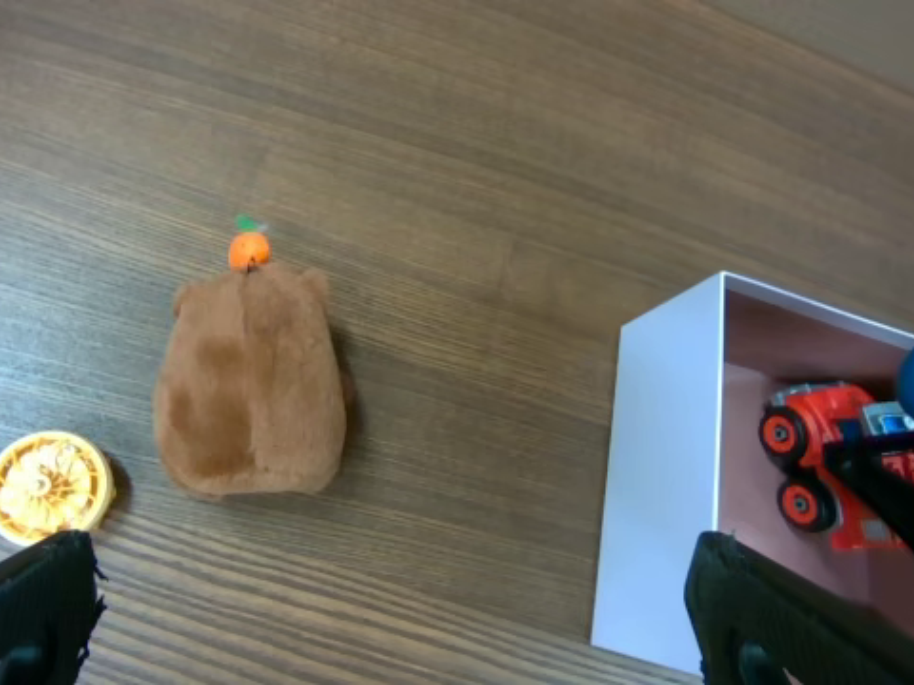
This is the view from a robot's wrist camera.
how wide the plush is (mm)? About 77mm across.
Looking at this photo, what's the depth of the small yellow disc (mm)? The camera is 272mm from the small yellow disc.
Between the red toy car and the plush, which is nearer the lens? The plush is closest.
